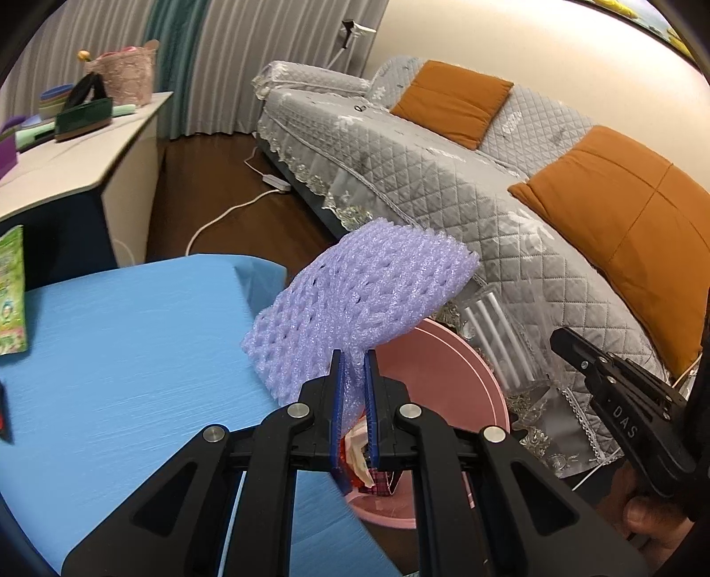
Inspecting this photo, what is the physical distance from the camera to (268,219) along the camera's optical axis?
0.92 meters

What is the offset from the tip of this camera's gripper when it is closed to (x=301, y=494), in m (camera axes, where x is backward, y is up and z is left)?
(-0.005, -0.095, 0.034)

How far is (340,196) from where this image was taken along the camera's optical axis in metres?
0.73

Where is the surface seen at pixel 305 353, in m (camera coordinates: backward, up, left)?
(-0.129, -0.031, 0.024)

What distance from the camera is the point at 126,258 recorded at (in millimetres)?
264

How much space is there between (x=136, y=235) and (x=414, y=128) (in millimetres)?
962

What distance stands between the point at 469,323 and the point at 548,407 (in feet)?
0.74

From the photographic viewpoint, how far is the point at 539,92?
756 millimetres

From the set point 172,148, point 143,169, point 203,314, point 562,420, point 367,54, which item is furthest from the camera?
point 367,54

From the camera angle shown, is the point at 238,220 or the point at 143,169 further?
the point at 238,220

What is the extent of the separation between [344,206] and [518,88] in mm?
993

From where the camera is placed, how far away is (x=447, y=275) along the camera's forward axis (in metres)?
0.12

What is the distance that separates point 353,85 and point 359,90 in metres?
0.06

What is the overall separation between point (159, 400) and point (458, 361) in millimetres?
334

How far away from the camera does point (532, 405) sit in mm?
379

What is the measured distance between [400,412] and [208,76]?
2157 millimetres

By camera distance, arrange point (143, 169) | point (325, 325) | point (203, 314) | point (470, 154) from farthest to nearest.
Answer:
point (470, 154)
point (143, 169)
point (203, 314)
point (325, 325)

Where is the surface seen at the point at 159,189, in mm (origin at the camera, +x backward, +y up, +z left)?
(-904, 435, 854)

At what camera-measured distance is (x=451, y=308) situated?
52.9 centimetres

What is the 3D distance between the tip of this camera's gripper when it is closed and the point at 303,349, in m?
0.03

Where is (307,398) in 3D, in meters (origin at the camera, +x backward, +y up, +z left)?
(-0.086, -0.037, 0.016)

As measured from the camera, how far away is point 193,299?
0.22 metres

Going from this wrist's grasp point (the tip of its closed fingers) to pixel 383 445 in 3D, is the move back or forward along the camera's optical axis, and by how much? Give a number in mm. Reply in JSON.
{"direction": "back", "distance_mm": 64}

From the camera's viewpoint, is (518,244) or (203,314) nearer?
(203,314)

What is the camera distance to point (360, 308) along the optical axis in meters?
0.12

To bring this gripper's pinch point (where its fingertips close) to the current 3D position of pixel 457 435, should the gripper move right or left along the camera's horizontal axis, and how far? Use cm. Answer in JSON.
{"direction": "right", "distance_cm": 3.1}
